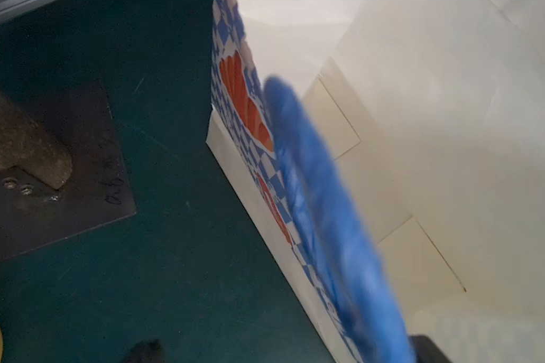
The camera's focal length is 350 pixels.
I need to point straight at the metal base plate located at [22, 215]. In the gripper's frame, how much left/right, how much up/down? left: 24.2 centimeters and down: 12.1 centimeters
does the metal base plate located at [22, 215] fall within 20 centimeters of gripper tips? no
